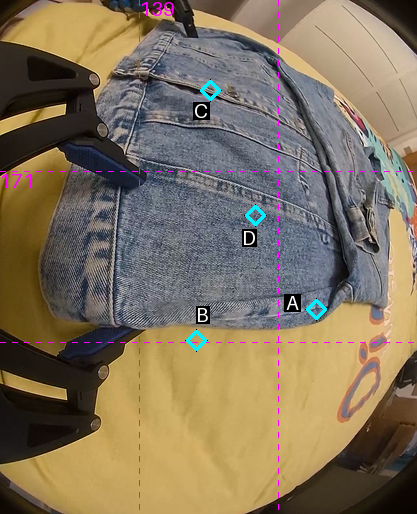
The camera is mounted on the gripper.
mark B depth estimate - 120 mm.
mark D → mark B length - 98 mm.
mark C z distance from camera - 156 mm.
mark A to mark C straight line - 238 mm.
